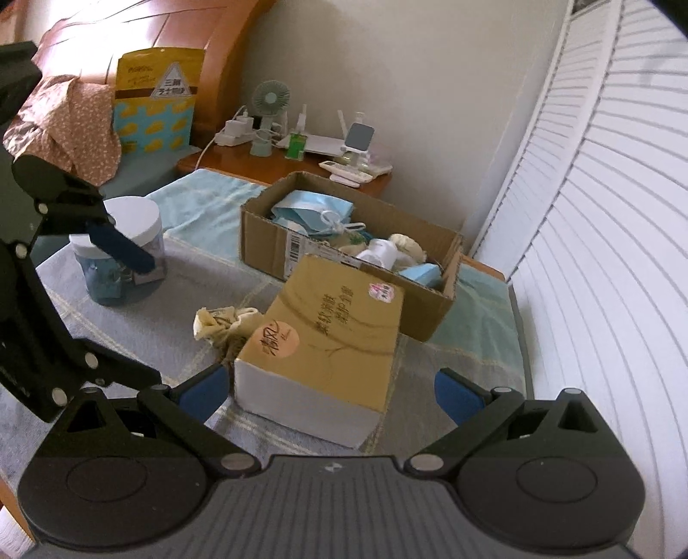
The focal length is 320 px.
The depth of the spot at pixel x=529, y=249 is 452 millimetres.
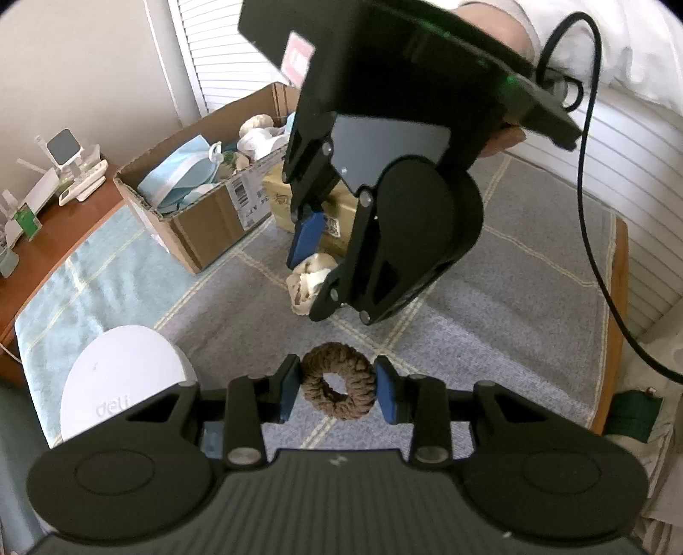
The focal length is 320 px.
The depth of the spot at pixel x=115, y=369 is 138 millimetres.
